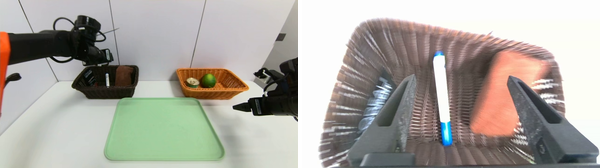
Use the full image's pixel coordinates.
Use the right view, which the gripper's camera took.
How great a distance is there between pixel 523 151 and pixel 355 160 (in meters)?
0.251

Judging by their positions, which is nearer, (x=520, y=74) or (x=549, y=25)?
(x=520, y=74)

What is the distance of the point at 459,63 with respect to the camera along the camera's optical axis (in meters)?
0.278

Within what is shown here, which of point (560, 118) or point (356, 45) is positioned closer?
point (560, 118)

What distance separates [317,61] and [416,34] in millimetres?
231

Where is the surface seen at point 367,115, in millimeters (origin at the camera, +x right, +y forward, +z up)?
(-124, 222, -46)

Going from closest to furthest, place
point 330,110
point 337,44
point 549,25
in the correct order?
point 330,110 → point 337,44 → point 549,25

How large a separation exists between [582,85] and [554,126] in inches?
14.81

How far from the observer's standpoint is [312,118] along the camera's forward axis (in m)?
0.267

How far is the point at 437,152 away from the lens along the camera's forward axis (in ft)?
0.740

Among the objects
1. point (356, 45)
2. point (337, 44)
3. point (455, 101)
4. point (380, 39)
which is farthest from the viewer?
point (337, 44)

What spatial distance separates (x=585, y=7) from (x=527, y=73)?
416mm

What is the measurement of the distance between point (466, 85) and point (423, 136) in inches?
4.94

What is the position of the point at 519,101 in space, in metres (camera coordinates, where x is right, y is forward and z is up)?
(0.049, 0.107, -0.012)

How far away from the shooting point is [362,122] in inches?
8.36

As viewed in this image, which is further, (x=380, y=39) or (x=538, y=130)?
(x=380, y=39)

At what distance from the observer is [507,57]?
0.673 feet

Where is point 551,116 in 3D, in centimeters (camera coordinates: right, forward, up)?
(5.8, 8.6, -1.8)

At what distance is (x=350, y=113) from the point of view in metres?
0.195

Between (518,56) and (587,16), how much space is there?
389mm

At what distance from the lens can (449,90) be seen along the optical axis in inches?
11.73

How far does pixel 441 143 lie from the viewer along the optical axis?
25.8 cm

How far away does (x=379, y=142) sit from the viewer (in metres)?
0.067
